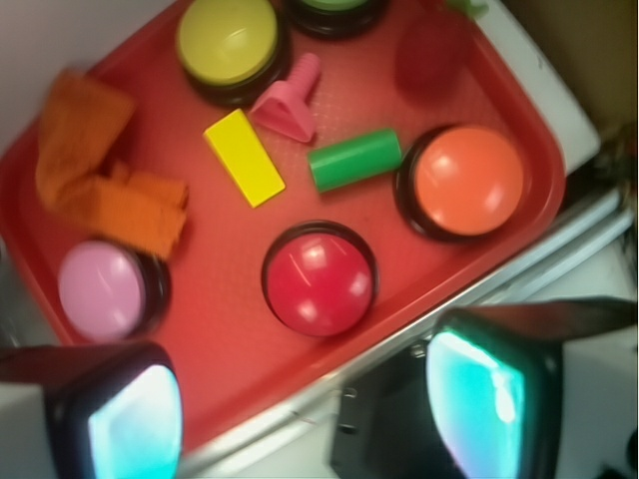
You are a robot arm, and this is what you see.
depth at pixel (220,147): 0.238 m.
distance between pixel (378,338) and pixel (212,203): 0.165 m.
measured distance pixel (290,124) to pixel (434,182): 0.109 m.
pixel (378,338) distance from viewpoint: 0.243 m.
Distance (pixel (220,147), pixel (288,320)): 0.133 m.
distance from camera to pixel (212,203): 0.260 m.
